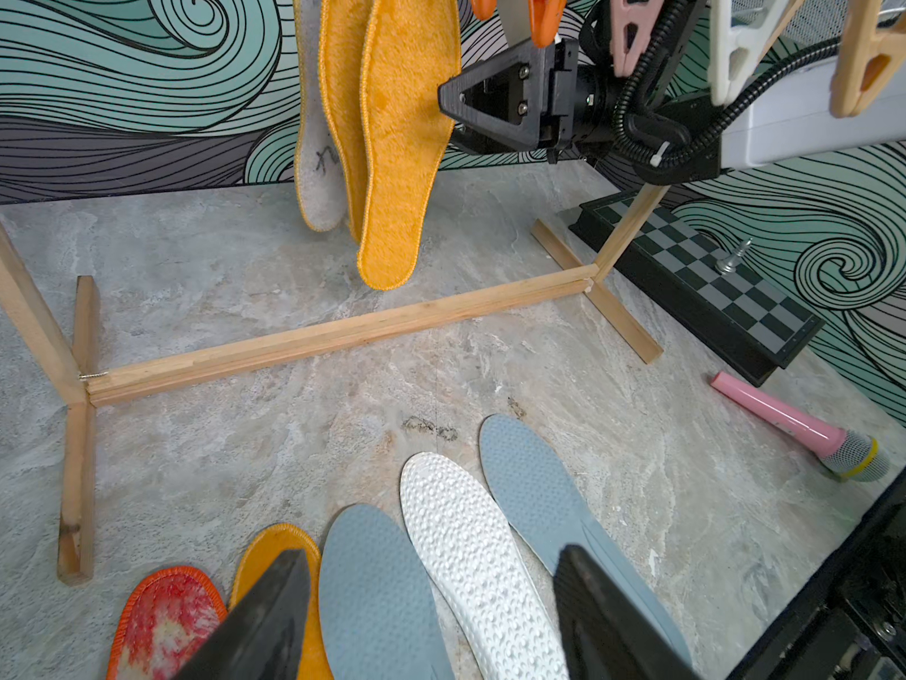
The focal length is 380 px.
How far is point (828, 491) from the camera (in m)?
0.44
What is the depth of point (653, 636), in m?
0.07
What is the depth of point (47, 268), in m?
0.40
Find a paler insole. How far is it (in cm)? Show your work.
Pixel: (377, 610)
Edges: (320, 614), (430, 585)
Size in the image = sqrt((430 - 320)**2 + (614 - 585)**2) = 114 px
Actual size ~ 8.3 cm
Depth = focal length * actual size / size in the image = 380 * 8.3 / 114 = 27.7 cm
